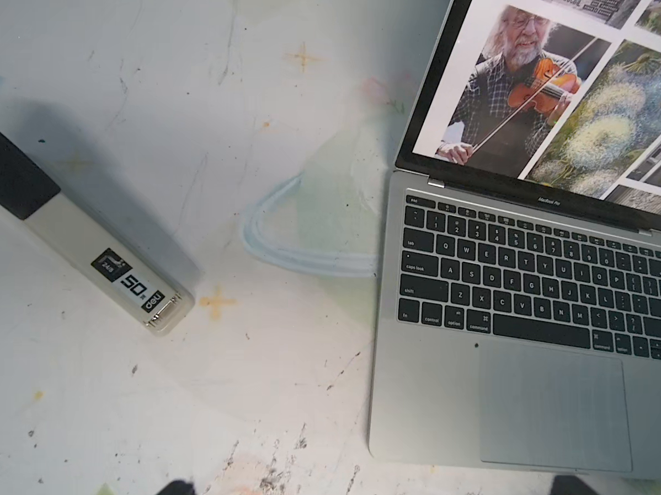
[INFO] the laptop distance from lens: 0.239 metres.
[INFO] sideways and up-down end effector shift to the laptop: Right 0.175 metres; up 0.100 metres.
